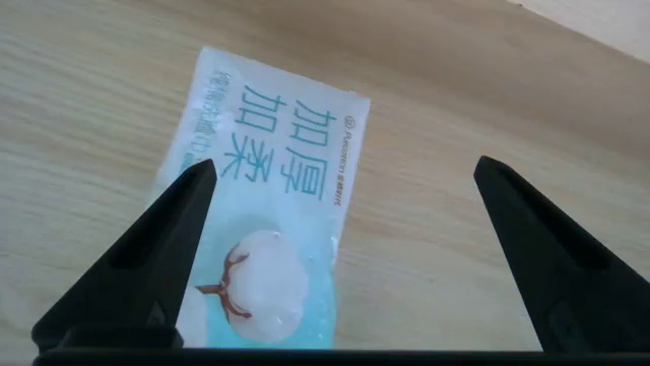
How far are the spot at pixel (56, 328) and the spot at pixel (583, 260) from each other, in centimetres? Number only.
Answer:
11.5
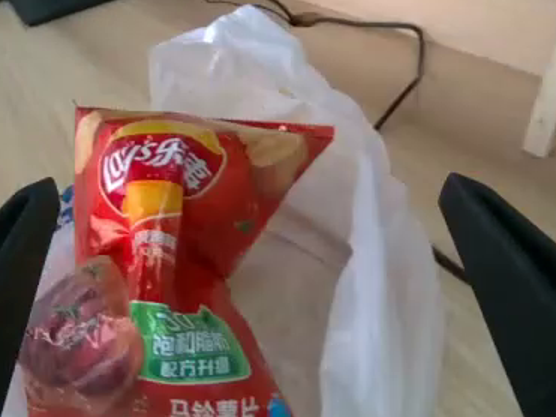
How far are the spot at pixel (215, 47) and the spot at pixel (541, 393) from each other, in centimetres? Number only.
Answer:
30.1
